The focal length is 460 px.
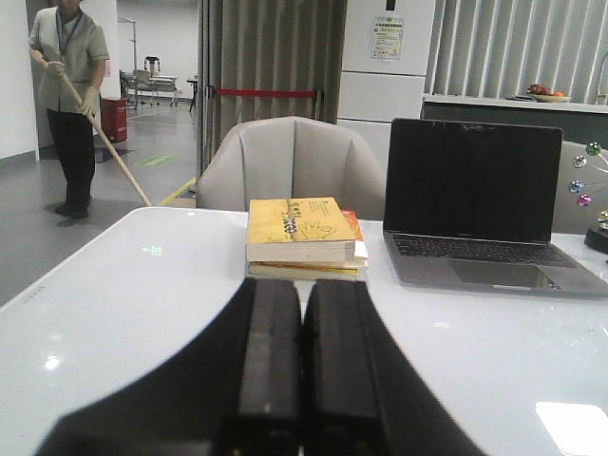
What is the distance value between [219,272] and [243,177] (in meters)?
0.536

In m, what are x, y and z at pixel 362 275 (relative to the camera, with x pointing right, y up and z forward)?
(0.083, -0.100, 0.672)

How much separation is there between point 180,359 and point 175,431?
0.058 feet

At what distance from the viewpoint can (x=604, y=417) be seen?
16.35 inches

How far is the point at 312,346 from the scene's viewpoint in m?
0.090

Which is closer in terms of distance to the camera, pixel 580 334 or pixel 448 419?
pixel 448 419

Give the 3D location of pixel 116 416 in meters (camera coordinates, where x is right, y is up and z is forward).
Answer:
(-0.026, -0.029, 0.065)

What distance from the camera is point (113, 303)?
0.562 meters

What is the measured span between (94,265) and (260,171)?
58.5 cm

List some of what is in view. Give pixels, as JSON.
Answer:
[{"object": "broom", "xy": [113, 152]}]

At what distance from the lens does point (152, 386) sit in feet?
0.237

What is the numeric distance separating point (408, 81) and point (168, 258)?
9.352 ft

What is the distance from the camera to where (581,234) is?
0.990 m

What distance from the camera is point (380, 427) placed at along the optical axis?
0.225 ft

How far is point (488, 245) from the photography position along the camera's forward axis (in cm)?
80.4

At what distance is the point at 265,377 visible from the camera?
7.9 centimetres

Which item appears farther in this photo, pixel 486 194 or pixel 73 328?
pixel 486 194

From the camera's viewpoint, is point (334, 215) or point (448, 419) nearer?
point (448, 419)
